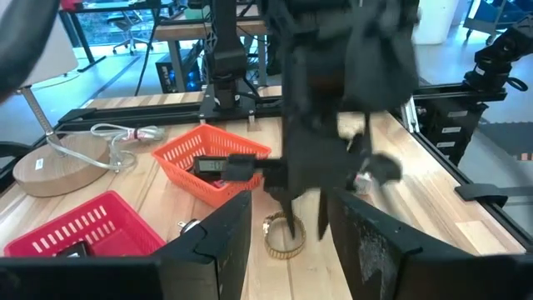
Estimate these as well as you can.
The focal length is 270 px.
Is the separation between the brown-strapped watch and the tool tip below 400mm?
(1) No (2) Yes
(2)
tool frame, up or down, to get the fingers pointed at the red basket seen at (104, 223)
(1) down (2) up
(1)
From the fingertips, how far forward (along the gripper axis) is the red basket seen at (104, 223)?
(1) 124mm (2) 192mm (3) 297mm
(2)
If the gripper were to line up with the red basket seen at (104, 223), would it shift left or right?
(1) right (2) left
(2)
